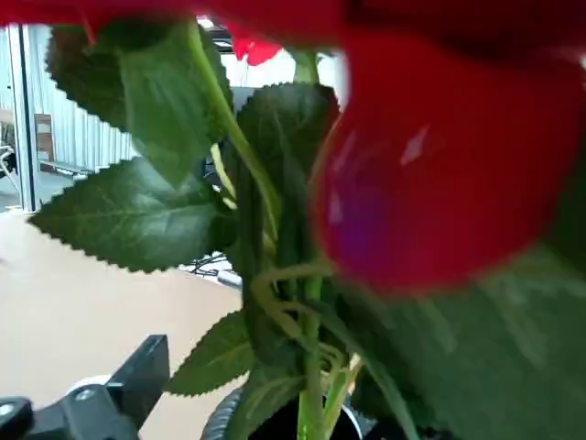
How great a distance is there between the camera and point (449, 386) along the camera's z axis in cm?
7.4

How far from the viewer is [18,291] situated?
646mm

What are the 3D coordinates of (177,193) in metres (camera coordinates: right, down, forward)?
(-0.035, -0.009, 0.104)

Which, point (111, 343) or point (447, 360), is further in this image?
point (111, 343)

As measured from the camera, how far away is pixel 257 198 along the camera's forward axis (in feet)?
0.32

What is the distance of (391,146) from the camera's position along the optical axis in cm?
6.7

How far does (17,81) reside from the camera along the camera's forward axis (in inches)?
39.72

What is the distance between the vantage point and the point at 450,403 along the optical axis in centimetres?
7.5

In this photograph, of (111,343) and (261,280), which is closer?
(261,280)

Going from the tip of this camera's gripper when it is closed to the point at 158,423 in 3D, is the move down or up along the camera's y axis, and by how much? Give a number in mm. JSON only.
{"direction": "down", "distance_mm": 175}

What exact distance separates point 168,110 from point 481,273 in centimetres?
8.1

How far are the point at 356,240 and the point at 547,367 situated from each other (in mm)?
43

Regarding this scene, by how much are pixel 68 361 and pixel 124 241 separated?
494 millimetres

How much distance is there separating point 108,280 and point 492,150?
2.626 ft

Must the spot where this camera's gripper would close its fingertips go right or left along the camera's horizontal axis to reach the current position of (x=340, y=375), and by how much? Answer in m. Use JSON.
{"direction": "right", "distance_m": 0.025}

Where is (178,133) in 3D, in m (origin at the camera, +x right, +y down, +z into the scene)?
(-0.031, -0.024, 0.093)

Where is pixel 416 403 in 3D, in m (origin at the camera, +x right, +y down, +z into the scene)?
(0.029, 0.042, 0.083)

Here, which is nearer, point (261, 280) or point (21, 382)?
point (261, 280)

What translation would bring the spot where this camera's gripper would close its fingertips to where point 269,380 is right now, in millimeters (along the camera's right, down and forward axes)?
(0, 1, -38)

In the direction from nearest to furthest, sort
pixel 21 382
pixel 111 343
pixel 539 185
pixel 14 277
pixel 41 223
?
pixel 539 185 → pixel 41 223 → pixel 21 382 → pixel 111 343 → pixel 14 277

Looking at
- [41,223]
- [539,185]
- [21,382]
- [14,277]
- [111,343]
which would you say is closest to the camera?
[539,185]

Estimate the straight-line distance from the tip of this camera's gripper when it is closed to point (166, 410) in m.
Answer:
0.35

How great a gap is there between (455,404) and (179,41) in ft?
0.33

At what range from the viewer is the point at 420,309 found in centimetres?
7.3

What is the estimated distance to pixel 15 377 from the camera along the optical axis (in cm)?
44.3

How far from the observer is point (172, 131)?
0.09m

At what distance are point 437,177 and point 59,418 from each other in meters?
0.11
